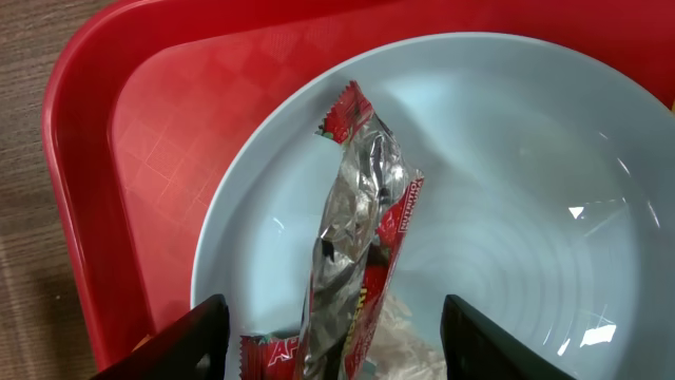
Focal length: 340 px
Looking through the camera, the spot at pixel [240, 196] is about 12 centimeters away.
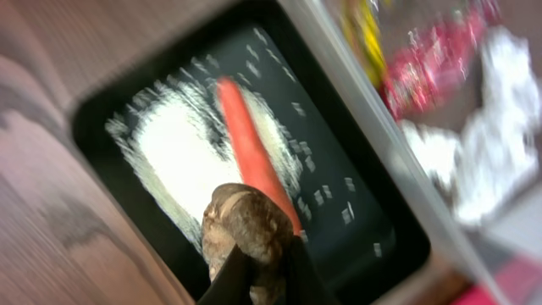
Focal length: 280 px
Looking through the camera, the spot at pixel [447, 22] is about 23 centimeters away.
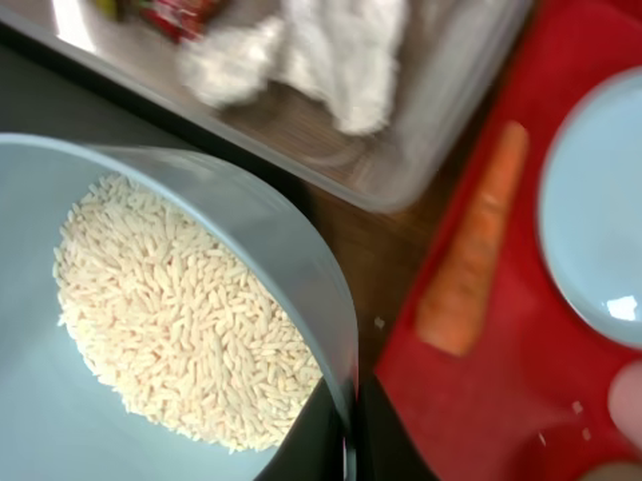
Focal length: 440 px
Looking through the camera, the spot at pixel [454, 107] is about 18 centimeters away.
